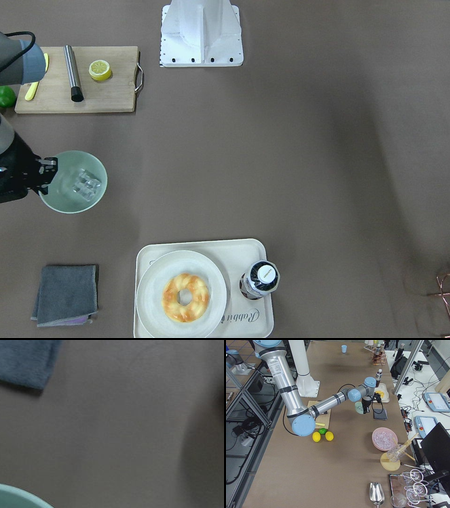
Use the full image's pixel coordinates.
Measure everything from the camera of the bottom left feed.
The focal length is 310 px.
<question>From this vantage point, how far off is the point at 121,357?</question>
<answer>Its depth is about 321 millimeters.</answer>
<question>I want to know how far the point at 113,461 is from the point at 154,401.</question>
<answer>roughly 72 millimeters</answer>
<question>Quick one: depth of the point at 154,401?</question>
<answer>Approximately 319 millimeters.</answer>
